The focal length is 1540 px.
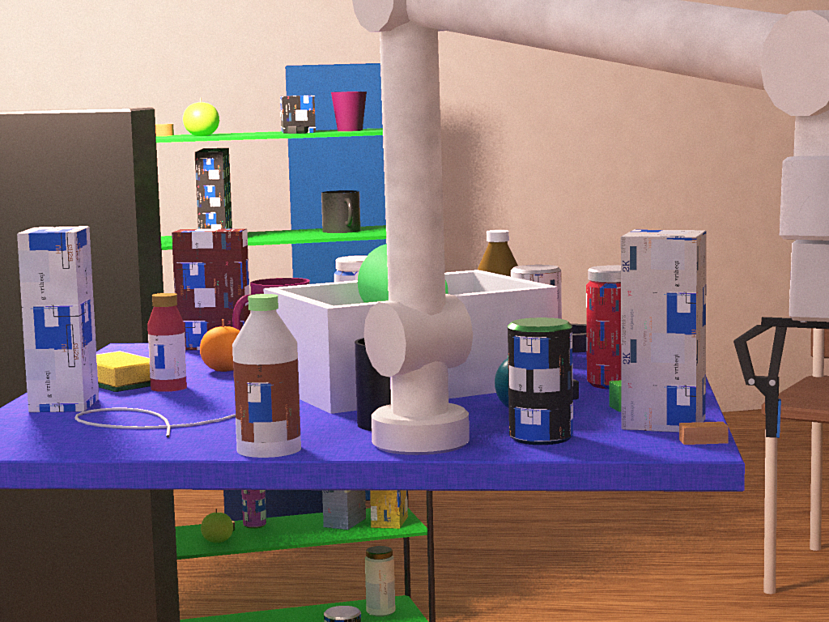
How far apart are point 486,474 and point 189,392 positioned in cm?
50.9

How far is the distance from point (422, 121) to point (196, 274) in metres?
0.727

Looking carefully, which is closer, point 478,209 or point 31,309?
point 31,309

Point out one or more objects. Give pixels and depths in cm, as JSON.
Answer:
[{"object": "bottle", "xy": [167, 345], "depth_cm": 187.5}, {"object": "sponge", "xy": [122, 371], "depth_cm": 188.9}]

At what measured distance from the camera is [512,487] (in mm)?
1505

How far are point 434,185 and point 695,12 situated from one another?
0.391 meters

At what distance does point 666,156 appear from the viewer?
546.3 centimetres

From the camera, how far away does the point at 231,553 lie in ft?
11.017

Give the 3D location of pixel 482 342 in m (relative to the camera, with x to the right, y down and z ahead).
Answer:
(0.080, 0.038, 1.812)

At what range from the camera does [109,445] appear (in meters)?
1.612

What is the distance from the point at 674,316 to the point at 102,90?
366.6 centimetres

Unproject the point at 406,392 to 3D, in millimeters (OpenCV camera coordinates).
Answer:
(-8, 82, 1548)

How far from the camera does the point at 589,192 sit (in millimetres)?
5410

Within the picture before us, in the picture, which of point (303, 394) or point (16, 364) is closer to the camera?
point (303, 394)

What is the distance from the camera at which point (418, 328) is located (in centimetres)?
152.2

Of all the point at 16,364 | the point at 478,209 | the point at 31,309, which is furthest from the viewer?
the point at 478,209

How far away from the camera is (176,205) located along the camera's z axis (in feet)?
16.602

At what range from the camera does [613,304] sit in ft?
5.941
